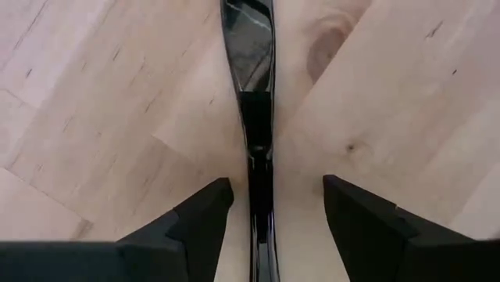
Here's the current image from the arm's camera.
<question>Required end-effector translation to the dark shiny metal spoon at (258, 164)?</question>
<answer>8 mm left, 10 mm up and 1 mm forward</answer>
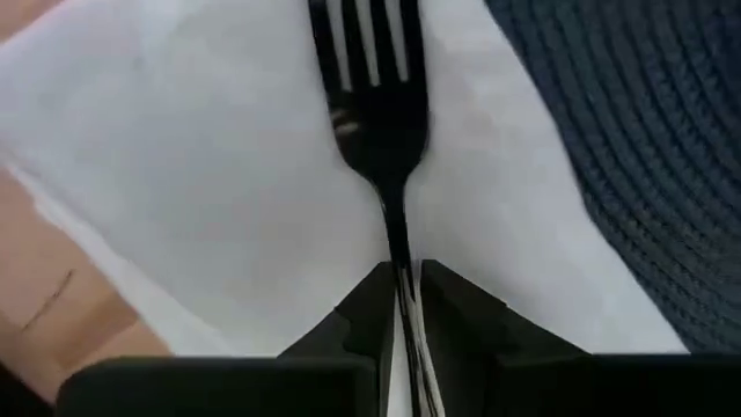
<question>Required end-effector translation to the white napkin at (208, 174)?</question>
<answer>56 mm left, 29 mm up and 6 mm forward</answer>
